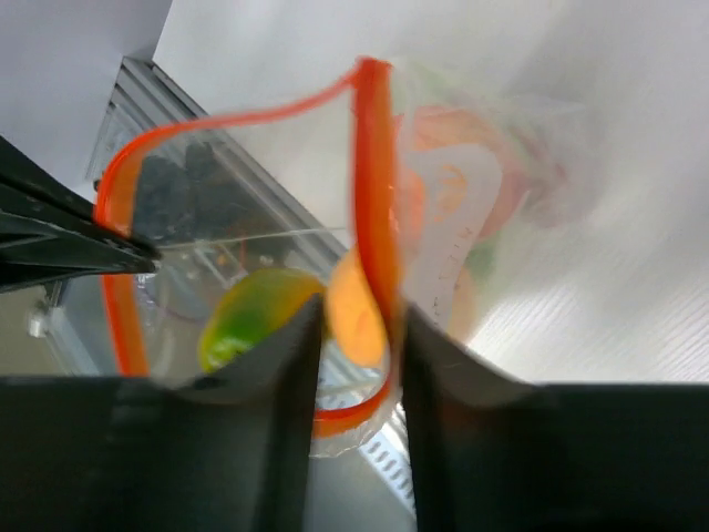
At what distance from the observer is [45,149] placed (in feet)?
2.127

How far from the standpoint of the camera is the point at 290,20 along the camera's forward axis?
47.7cm

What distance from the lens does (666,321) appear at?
0.309 metres

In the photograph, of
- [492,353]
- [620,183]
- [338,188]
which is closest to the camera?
[620,183]

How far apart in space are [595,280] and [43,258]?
0.351 meters

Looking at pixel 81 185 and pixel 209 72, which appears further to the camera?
pixel 81 185

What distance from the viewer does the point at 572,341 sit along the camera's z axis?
0.343 m

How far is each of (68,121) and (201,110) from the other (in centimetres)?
23.2

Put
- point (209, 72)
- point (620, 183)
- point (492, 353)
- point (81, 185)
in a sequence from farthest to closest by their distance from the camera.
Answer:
point (81, 185) → point (209, 72) → point (492, 353) → point (620, 183)

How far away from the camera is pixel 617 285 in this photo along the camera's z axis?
0.325 m

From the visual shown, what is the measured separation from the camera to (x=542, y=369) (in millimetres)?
357

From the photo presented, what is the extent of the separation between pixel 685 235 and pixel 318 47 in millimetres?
371

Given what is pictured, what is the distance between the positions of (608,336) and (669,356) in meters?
0.041

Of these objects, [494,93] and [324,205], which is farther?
[324,205]

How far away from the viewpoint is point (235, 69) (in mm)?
525

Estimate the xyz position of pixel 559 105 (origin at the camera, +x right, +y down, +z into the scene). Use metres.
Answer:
(0.166, -0.113, 0.342)

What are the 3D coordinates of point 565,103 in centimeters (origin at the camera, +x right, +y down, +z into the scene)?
(16.9, -11.4, 34.0)

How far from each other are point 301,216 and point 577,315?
0.936 feet

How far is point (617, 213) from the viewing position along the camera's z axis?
324mm

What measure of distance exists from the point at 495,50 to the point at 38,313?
32.67 inches

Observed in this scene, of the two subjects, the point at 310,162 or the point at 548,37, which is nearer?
the point at 548,37

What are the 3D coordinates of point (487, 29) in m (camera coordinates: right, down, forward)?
(0.117, -0.185, 0.368)

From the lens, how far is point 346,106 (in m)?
0.444
